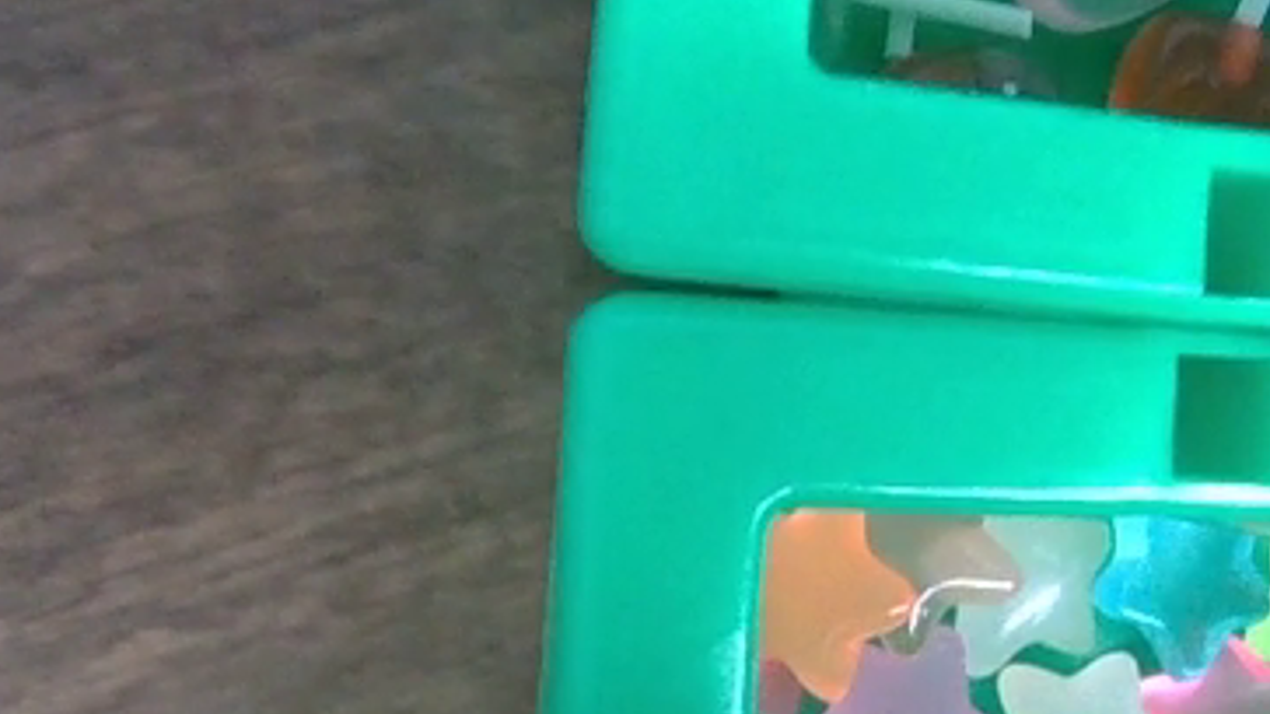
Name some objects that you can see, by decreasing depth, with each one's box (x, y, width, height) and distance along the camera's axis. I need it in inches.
1. star-shaped bead: [1095, 514, 175, 162], 5.3 in
2. star-shaped bead: [955, 514, 154, 162], 5.2 in
3. star-shaped bead: [763, 511, 154, 189], 5.0 in

